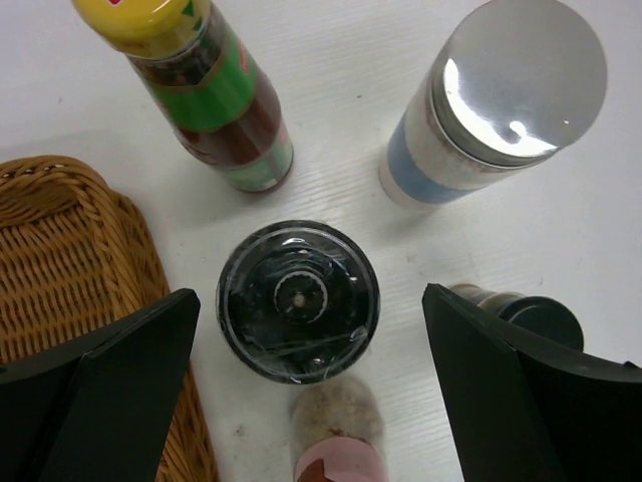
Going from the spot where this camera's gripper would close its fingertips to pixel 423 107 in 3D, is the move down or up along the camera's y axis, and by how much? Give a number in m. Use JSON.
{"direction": "up", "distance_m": 0.073}

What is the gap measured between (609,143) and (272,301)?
11.07 inches

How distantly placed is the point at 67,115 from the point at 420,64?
0.259m

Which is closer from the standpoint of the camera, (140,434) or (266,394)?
(140,434)

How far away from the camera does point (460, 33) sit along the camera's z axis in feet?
0.443

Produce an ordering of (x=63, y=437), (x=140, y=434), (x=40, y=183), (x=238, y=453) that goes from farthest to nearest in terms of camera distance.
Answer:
(x=238, y=453) → (x=40, y=183) → (x=140, y=434) → (x=63, y=437)

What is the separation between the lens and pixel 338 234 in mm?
152

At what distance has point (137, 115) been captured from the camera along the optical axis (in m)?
0.283

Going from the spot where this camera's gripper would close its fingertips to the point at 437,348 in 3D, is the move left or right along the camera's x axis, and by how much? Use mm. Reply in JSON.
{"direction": "right", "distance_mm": 43}

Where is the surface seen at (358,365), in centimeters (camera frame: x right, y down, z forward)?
(2.5, 8.5, 27.8)

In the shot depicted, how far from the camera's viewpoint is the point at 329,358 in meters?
0.147

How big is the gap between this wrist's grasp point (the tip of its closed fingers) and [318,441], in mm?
98

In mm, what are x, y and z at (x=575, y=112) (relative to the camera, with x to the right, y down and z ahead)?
(87, -45, 135)

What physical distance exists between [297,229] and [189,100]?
0.192ft

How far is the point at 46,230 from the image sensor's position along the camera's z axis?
0.269m

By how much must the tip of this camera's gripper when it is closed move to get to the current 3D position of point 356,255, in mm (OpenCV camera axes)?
(18, -15, 2)

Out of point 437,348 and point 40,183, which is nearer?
point 437,348

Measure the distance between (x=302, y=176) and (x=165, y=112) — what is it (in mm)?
143

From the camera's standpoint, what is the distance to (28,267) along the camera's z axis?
0.271m

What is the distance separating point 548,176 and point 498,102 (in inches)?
7.08

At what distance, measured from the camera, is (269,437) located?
277mm

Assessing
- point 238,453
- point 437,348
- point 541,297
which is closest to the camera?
point 437,348

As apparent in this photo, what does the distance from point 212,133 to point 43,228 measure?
0.621 ft

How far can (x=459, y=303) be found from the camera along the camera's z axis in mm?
119

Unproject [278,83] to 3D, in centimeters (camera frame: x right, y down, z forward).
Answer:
(-3.2, -11.6, 28.4)

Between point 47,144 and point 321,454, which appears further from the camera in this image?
point 47,144

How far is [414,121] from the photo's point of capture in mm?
171
